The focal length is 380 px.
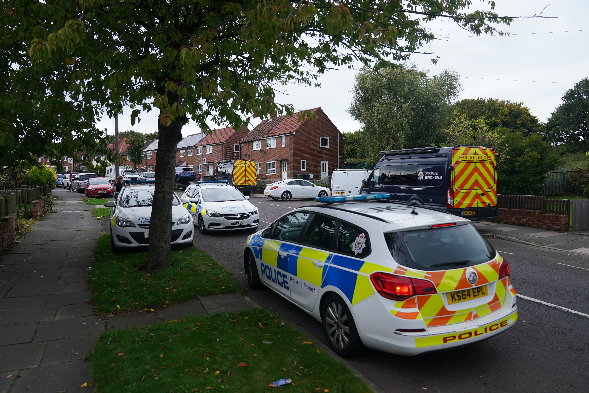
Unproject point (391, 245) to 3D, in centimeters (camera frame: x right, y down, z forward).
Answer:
(94, 47, 374)

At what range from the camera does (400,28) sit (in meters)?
6.67

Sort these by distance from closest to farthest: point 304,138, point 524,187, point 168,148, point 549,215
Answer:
point 168,148 < point 549,215 < point 524,187 < point 304,138

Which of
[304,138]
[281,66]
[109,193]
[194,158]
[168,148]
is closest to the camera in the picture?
[168,148]

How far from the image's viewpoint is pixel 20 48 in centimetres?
665

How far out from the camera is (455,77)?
3356 cm

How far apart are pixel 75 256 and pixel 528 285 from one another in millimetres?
9146

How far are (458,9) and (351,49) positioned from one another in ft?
6.46

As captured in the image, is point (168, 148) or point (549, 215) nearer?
point (168, 148)

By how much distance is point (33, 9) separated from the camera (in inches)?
237

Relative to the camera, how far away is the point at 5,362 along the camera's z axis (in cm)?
381

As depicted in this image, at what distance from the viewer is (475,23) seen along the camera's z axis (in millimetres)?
7094

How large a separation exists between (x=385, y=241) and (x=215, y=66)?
4564 mm

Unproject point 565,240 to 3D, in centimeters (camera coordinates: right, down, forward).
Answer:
(781, 128, 1107)

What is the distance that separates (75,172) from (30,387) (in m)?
57.6

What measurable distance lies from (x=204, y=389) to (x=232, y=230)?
30.8 ft

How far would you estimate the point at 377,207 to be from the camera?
15.5ft

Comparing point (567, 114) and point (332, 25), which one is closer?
point (332, 25)

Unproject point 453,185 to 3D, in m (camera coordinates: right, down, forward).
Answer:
(4.54, -0.31, 10.93)

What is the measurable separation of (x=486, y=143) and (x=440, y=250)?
16.6 m

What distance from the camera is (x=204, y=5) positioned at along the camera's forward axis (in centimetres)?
587

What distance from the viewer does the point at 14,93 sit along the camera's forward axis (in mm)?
5785

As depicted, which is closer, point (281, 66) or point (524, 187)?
point (281, 66)
